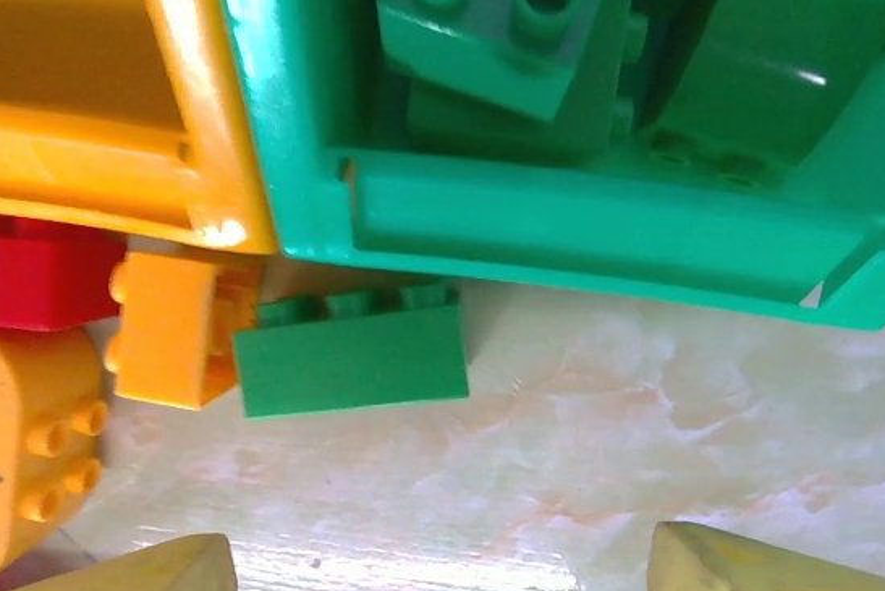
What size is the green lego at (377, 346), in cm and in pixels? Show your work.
Actual size: about 4.7 cm
Endpoints: (239, 361), (461, 338)
Apparent size = sqrt((461 - 239)^2 + (361 - 338)^2) = 223 px
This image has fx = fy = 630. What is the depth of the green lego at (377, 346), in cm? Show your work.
Distance from the camera = focal length * actual size / apparent size = 630 * 4.7 / 223 = 13.3 cm
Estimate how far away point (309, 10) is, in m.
0.09
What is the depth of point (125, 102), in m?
0.15
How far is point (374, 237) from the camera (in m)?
0.12
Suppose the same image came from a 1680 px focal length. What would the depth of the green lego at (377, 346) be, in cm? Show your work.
Distance from the camera = focal length * actual size / apparent size = 1680 * 4.7 / 223 = 35.4 cm
